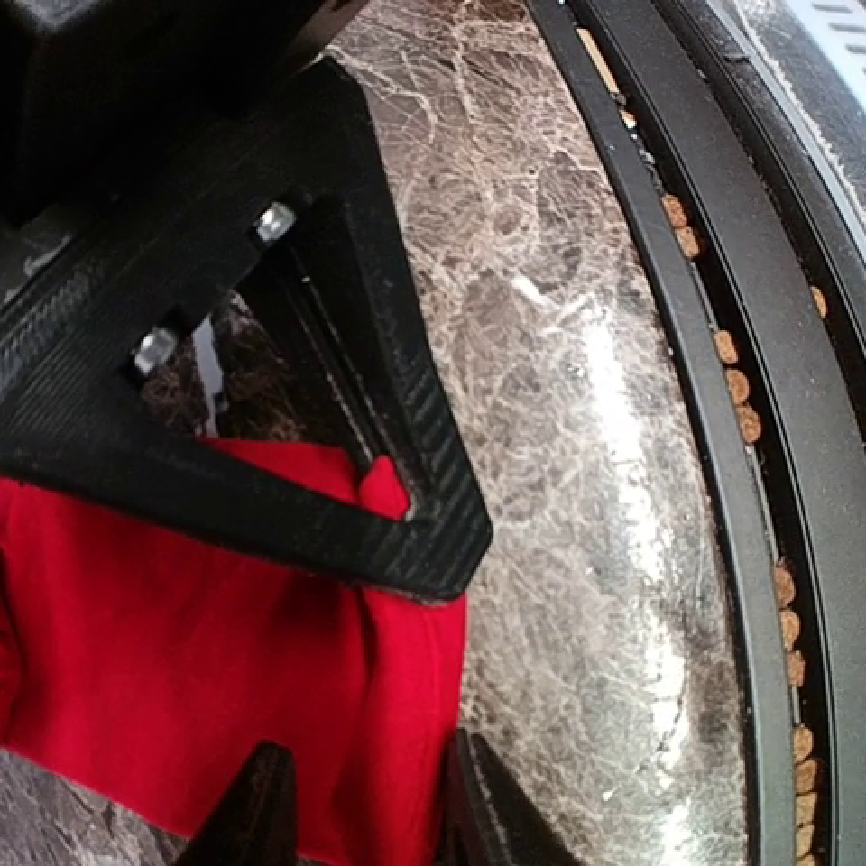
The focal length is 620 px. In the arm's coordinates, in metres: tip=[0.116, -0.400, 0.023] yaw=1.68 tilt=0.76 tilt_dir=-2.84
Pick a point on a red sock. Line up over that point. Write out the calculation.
Red sock: at (128, 654)
Spot straight below the gripper: (373, 754)
Gap right in the image ≈ -0.050 m
Gap up in the image ≈ 0.015 m
Image right, in the arm's axes = (cos(yaw), sin(yaw)) = (cos(1.68), sin(1.68)) = (-0.109, 0.994)
Image up, in the arm's axes = (-sin(yaw), cos(yaw)) = (-0.994, -0.109)
Move = gap right × image right + gap up × image up = -0.050 × (-0.109, 0.994) + 0.015 × (-0.994, -0.109) = (-0.009, -0.051) m
Goal = tip + move = (0.116, -0.400) + (-0.009, -0.051) = (0.107, -0.451) m
Distance to move = √((-0.009)² + (-0.051)²) = 0.052 m
Already lined up (within 0.02 m)? 0.052 ≥ 0.02, so no
